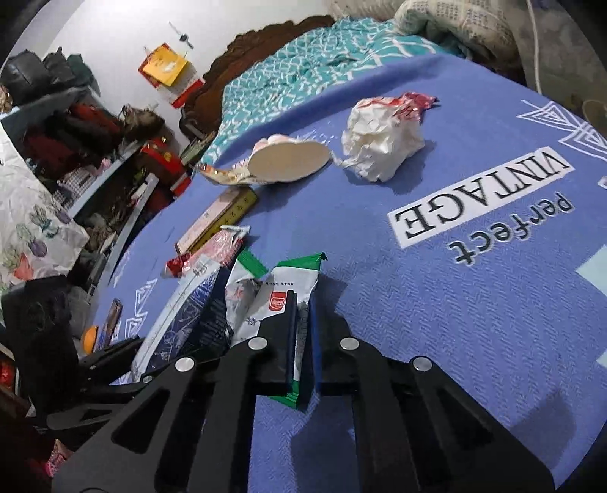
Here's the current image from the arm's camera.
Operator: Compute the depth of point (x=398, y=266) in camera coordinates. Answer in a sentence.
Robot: From the look of it, point (x=398, y=266) is 13.2 centimeters from the camera.
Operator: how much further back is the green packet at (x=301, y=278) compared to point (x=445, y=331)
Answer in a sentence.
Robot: The distance from the camera to the green packet at (x=301, y=278) exceeds that to point (x=445, y=331) by 4.1 centimeters.
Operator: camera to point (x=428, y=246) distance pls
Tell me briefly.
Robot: The camera is separated from point (x=428, y=246) by 12.9 centimeters.
